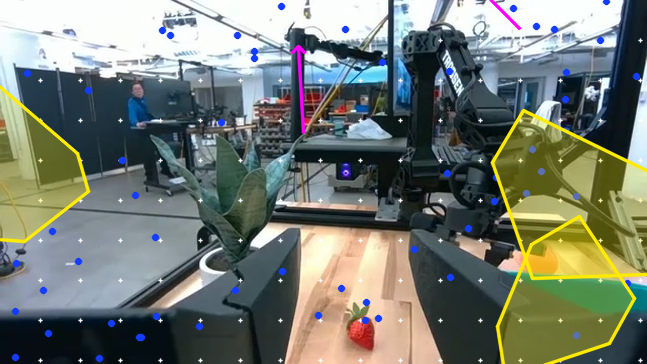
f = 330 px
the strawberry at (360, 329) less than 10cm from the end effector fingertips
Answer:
no
